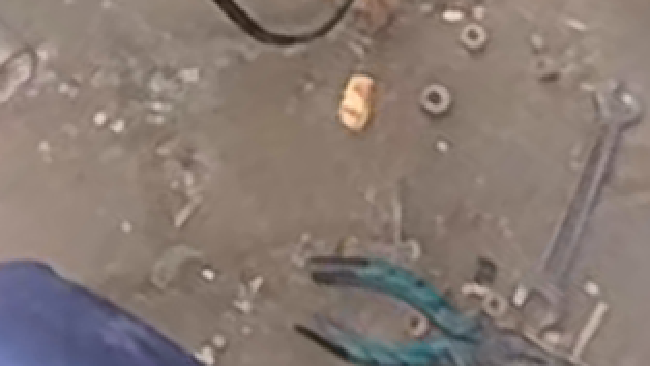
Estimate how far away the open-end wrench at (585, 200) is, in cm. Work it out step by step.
Edges: (625, 88), (545, 315)
Real size across the line of sight ≈ 13.5 cm
Size in pixels = √((625 - 545)² + (315 - 88)²) = 241 px
Focal length ≈ 1500 px
Depth = focal length × real size / size in pixels = 1500 × 13.5 / 241 = 84.0 cm
